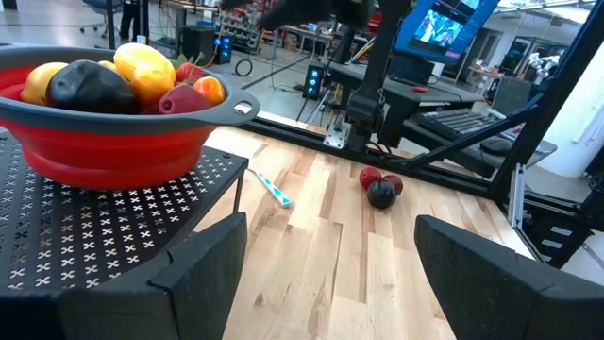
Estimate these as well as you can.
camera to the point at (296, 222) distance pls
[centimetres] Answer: 40.7 centimetres
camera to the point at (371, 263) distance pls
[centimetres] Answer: 37.6 centimetres
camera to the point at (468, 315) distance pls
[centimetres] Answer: 7.8 centimetres
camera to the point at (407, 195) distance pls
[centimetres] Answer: 52.3 centimetres
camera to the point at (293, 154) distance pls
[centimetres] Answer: 54.7 centimetres
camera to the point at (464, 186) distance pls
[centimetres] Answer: 60.7 centimetres
